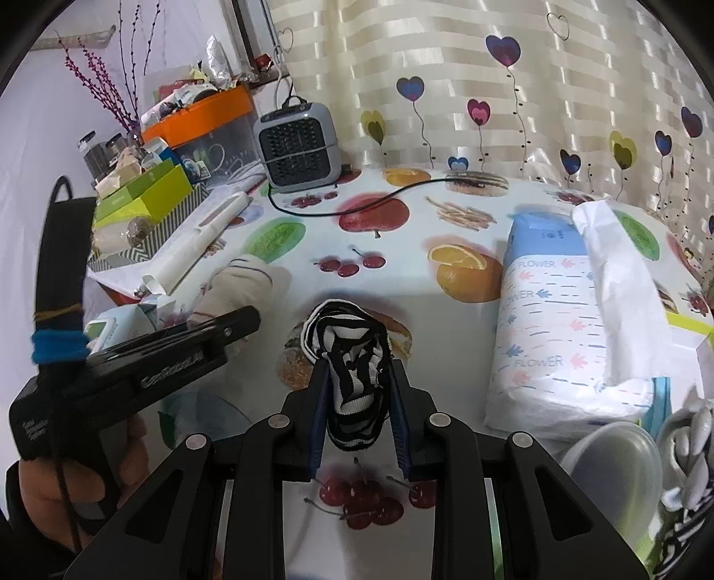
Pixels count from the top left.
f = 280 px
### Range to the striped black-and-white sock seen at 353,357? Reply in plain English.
Somewhere near 11.5 cm.

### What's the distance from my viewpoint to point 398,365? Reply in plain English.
11.2 cm or so.

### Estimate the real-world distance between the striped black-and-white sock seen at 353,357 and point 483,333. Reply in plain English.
Looks like 11.4 cm.

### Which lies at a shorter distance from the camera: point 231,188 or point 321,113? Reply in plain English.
Point 321,113 is closer.

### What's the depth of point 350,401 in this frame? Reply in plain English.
About 10.4 cm from the camera.

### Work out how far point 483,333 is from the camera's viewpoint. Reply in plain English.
The camera is 18.1 cm from point 483,333.

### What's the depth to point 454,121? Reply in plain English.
About 37.5 cm.

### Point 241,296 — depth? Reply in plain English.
Its depth is about 18.1 cm.

